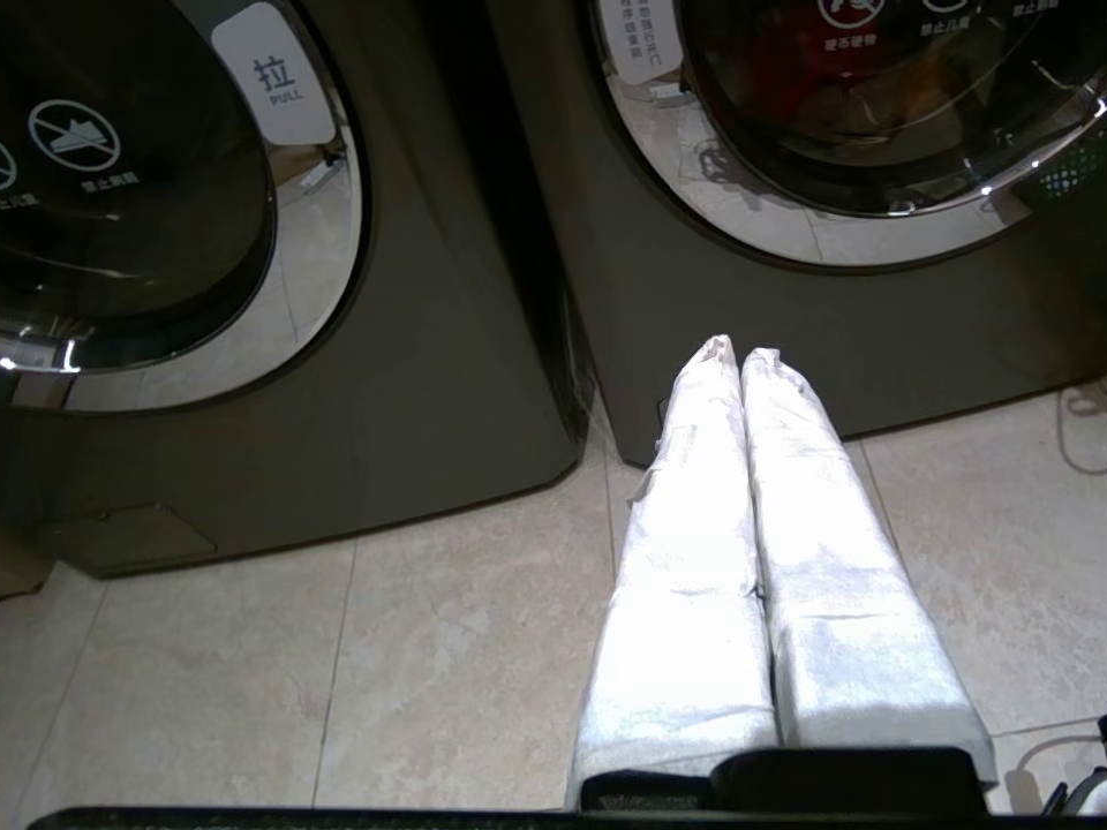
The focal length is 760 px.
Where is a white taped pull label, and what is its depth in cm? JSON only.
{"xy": [257, 44], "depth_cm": 54.4}
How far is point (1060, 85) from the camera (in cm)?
66.1
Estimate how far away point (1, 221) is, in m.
0.619
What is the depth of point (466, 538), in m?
1.006
